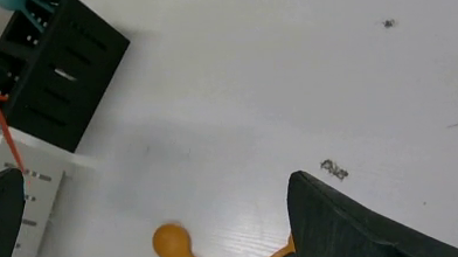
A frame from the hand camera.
Is the yellow spoon at (173, 244) beyond where the jaws end up after a 0.07m advance along their pointing direction? Yes or no?
yes

